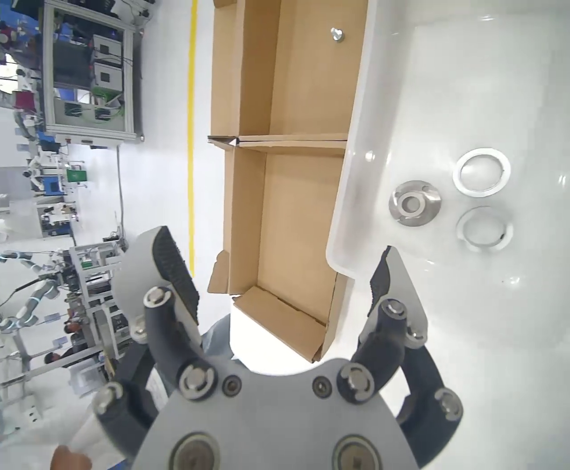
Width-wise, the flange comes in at 54mm.
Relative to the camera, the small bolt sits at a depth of 270mm.
